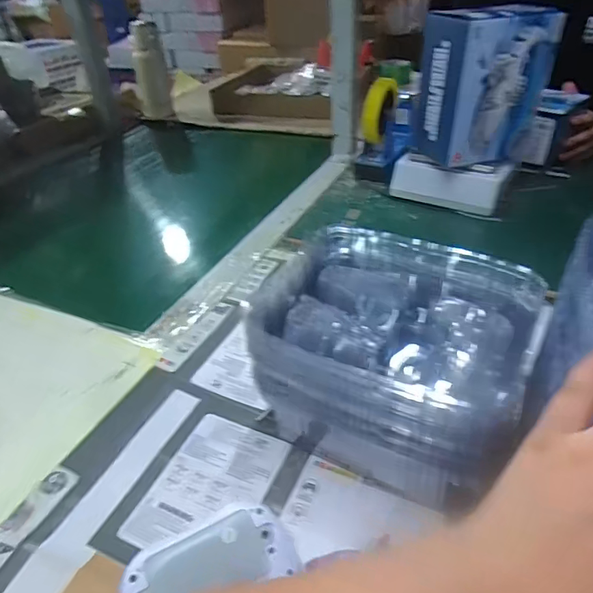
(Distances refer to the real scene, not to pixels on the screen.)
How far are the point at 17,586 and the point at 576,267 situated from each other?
1.458 feet

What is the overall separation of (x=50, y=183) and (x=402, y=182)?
0.917 meters

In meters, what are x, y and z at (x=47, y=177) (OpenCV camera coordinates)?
(-0.631, -0.300, 1.200)

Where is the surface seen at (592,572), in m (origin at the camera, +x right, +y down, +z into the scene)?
(0.096, 0.089, 0.153)

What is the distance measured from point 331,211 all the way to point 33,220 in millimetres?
840

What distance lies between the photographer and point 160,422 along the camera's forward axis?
0.445 metres

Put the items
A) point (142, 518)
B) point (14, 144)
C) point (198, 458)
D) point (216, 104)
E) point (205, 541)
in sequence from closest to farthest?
point (205, 541) < point (142, 518) < point (198, 458) < point (14, 144) < point (216, 104)

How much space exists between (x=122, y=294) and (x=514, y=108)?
4.028 feet

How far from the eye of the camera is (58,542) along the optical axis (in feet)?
1.179

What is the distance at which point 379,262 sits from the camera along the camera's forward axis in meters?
0.448

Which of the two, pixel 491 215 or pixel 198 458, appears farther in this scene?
pixel 491 215

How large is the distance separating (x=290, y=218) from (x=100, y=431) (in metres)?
0.465

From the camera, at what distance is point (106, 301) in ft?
4.813

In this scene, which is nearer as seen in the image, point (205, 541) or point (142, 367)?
point (205, 541)

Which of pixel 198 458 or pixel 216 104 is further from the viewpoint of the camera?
pixel 216 104

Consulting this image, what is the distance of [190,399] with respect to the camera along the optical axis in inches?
18.45

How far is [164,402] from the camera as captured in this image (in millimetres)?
464

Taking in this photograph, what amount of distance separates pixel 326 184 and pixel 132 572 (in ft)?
2.372

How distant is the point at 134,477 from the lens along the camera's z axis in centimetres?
40.2

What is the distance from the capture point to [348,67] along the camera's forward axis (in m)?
0.894

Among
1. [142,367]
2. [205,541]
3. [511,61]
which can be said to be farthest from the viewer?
[511,61]

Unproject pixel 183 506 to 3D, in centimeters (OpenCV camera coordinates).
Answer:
(-9.2, 17.1, 38.6)

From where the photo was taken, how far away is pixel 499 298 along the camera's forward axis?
393 millimetres
